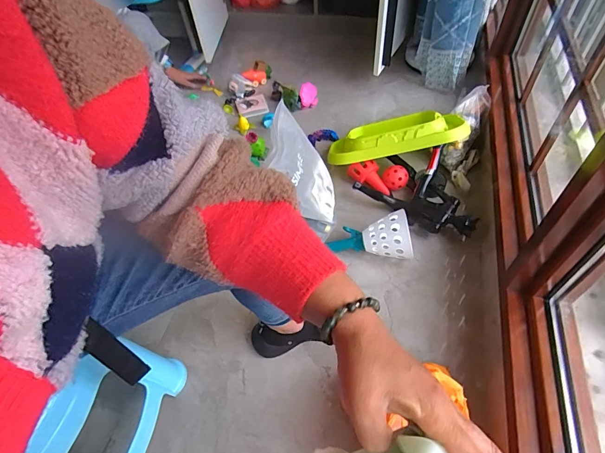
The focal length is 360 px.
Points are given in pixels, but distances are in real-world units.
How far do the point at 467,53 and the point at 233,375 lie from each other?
1324 mm

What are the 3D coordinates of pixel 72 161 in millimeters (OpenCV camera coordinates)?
(-145, -41, 228)

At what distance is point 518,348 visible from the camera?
69.1 cm

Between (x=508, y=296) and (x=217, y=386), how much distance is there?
614mm

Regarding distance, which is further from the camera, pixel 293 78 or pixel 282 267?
pixel 293 78

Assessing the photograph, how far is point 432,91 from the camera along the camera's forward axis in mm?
1415

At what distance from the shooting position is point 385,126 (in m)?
1.07

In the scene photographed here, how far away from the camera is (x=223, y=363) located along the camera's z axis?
2.581 feet

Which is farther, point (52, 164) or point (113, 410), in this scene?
point (113, 410)

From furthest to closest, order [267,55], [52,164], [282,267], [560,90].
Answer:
[267,55] → [560,90] → [282,267] → [52,164]

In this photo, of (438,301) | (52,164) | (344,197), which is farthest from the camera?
(344,197)

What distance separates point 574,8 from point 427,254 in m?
0.99

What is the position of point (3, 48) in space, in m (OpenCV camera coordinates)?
(-0.152, -0.090, 0.184)

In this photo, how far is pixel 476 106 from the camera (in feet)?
3.74

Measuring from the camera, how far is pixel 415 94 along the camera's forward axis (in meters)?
1.41

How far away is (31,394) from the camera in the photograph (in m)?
0.24

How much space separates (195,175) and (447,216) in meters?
0.78

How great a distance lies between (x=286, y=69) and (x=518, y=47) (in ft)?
3.12

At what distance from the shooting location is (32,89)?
19.8 cm

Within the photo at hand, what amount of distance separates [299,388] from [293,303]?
52.4cm

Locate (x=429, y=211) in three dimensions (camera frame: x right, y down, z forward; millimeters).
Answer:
(337, -39, 964)

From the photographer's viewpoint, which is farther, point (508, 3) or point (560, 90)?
point (508, 3)

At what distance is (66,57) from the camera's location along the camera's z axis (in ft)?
0.70
